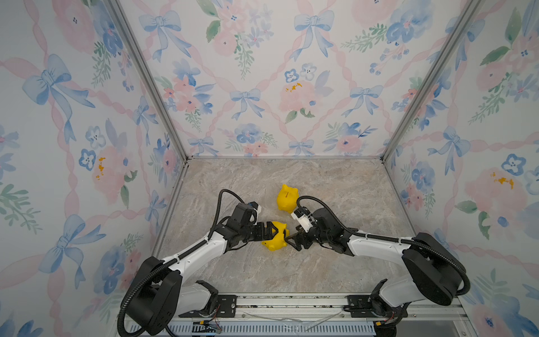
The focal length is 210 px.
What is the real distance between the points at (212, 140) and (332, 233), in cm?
82.9
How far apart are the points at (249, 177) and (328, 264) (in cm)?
57.5
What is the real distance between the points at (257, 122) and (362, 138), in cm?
58.7
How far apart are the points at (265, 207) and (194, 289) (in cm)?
49.6
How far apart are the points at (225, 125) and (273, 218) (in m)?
0.55
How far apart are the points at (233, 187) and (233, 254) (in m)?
0.35
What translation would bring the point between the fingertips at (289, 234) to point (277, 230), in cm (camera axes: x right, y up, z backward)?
-5.3, 2.5, 3.6
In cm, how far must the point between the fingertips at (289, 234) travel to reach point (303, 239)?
10.8
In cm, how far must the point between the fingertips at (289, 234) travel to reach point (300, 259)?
11.8
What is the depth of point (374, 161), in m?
1.22
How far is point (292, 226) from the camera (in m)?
0.96
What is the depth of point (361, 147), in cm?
122.5
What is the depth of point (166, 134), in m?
1.09
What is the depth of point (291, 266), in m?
0.85
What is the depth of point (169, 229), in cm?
96.8
